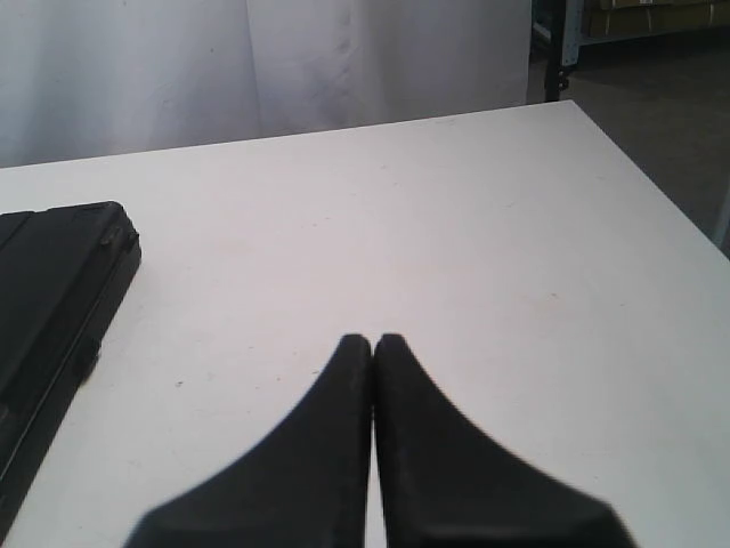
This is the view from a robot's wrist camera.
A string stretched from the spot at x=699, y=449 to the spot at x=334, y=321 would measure 22 cm.
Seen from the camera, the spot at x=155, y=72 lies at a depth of 78 cm.
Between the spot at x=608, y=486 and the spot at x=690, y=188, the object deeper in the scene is the spot at x=690, y=188.
